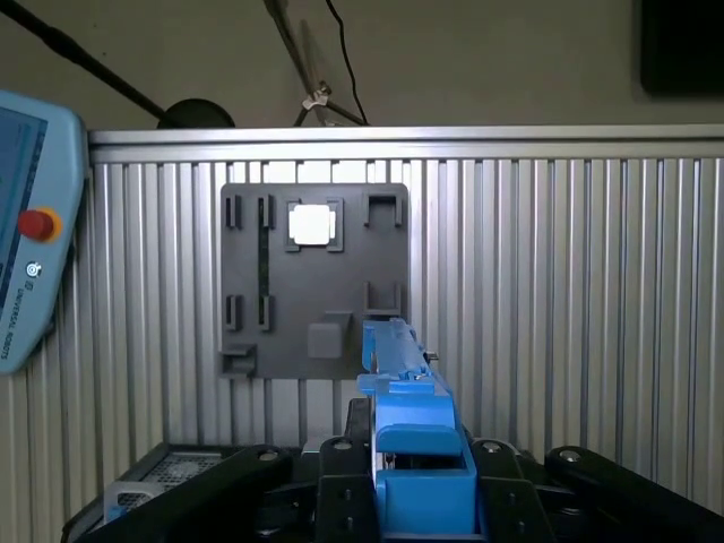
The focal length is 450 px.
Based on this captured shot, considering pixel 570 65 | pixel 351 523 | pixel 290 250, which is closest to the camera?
pixel 351 523

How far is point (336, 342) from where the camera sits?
14.03 inches

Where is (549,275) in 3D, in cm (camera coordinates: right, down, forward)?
(20.8, -0.3, 49.4)

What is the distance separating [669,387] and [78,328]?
2.178 ft

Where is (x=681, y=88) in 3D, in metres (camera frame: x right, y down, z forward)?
(0.897, -0.530, 1.240)

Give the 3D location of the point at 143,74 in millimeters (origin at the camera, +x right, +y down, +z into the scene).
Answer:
(-635, -593, 1291)

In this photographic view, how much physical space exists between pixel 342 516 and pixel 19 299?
524 mm

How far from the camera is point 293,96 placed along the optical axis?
128.6 cm

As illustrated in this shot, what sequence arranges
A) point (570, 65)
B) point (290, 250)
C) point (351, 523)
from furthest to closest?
point (570, 65) → point (290, 250) → point (351, 523)

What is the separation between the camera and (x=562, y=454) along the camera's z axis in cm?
11.6

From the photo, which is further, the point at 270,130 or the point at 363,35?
the point at 363,35

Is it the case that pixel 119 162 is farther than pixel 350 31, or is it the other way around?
pixel 350 31

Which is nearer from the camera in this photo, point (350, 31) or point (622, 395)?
point (622, 395)

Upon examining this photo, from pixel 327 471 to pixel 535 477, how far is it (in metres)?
0.056

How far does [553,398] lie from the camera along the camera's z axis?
496 mm

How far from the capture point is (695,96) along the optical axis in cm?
126.9

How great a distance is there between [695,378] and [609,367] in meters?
0.096

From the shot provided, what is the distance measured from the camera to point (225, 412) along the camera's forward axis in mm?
503

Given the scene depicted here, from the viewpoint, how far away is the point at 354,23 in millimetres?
1281

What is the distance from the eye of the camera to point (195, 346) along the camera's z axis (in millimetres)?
500

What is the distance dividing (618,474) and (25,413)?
0.608 metres

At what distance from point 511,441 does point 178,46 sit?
53.41 inches

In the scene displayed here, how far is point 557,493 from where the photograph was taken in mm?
109
